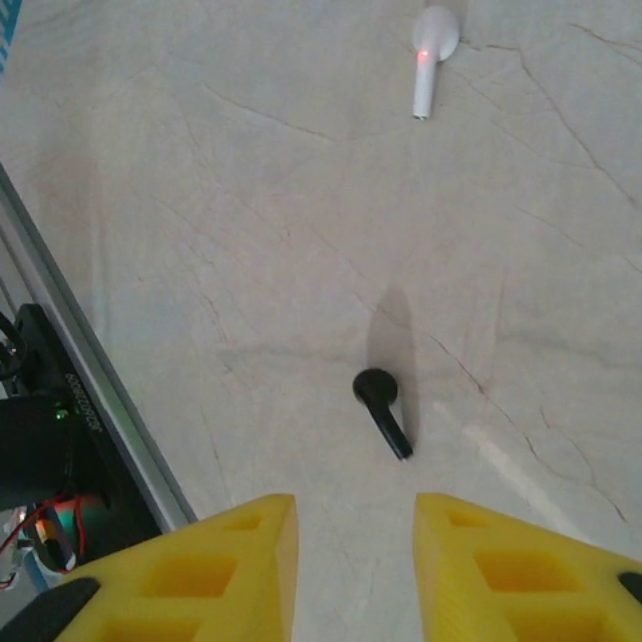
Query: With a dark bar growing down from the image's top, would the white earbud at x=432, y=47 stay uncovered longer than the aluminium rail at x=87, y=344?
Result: no
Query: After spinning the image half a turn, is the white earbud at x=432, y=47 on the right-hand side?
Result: no
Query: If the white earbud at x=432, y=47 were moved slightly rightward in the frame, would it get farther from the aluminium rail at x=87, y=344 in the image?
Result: yes
